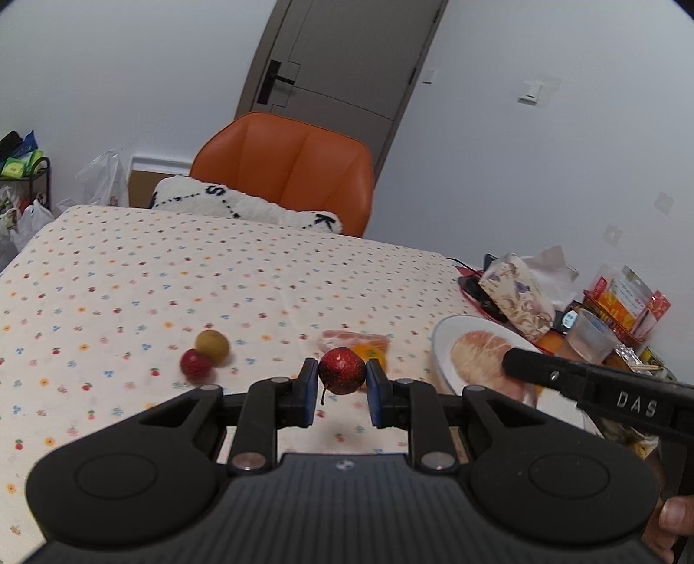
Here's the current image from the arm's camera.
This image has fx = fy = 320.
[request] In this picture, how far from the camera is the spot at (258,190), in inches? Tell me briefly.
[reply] The distance between the lens and the spot at (258,190) is 31.6 in.
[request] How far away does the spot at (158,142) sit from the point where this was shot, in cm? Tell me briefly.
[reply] The range from the camera to the spot at (158,142) is 130.2 cm.
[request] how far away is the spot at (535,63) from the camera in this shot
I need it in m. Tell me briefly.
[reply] The spot at (535,63) is at a depth of 0.862 m.
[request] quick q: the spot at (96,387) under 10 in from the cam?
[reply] Yes
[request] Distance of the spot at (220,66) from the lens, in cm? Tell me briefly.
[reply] In camera coordinates, the spot at (220,66) has a depth of 120.1 cm.
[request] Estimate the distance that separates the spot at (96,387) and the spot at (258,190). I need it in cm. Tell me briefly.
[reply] The estimated distance from the spot at (258,190) to the spot at (96,387) is 71.7 cm.
